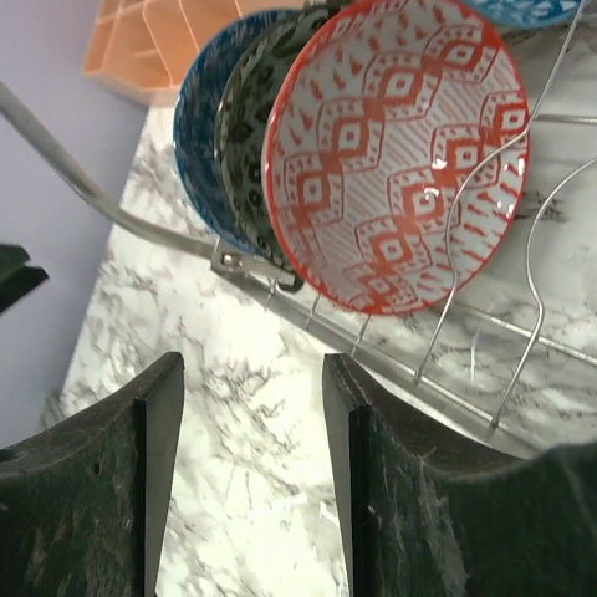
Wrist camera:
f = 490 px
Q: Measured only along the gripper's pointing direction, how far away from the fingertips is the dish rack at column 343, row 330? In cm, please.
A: 10.4 centimeters
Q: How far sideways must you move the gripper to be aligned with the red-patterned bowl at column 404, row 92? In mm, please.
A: Right: 64 millimeters
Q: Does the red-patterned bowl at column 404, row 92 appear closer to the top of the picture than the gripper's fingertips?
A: Yes
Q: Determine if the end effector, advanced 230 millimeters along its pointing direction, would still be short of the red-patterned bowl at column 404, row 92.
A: No
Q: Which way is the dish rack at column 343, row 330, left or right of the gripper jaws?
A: Right
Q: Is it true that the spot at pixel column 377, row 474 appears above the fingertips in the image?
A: No
